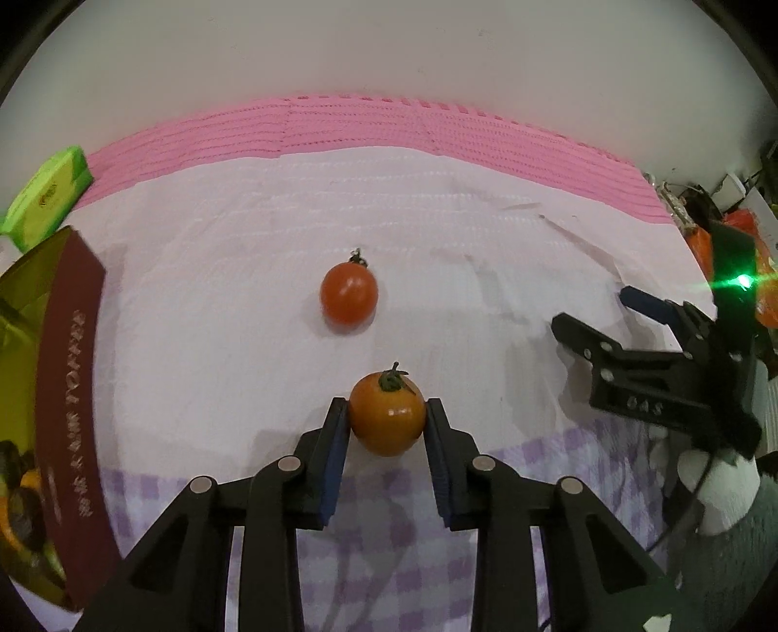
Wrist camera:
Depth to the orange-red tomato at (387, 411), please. About 10.1 centimetres.
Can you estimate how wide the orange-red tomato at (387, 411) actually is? About 2.8 centimetres.
